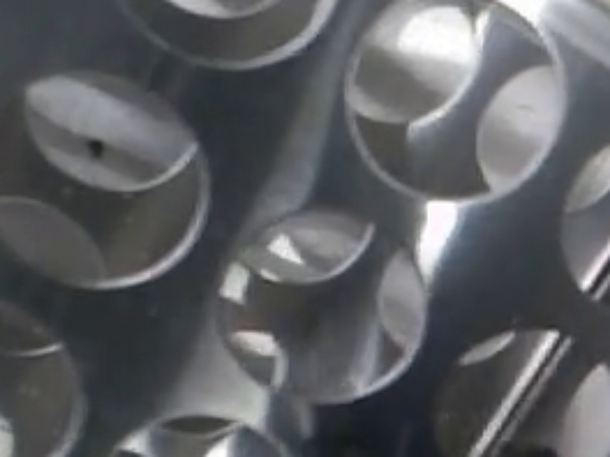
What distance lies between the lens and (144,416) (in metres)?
0.123

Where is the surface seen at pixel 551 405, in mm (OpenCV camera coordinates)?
(28, 20, 129)

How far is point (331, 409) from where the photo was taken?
124 millimetres

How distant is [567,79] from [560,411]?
39 mm

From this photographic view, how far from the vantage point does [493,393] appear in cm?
12.7

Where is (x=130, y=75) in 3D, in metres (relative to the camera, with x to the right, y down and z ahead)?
(-0.016, -0.015, 0.112)

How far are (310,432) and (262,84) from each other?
38 millimetres

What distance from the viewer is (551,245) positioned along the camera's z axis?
12.0cm

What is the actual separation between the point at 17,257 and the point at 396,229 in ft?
0.123

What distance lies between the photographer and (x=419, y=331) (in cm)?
12.2

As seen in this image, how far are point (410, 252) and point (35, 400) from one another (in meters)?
0.044

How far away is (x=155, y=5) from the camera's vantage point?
0.372 feet

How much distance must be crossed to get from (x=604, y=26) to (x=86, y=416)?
0.220ft

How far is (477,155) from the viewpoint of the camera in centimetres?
12.1

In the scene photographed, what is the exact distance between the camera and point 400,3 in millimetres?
112

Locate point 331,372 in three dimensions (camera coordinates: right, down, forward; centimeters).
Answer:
(0.3, 1.6, 12.6)

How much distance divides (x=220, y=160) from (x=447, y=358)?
1.28 inches

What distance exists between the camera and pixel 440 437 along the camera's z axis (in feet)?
0.411
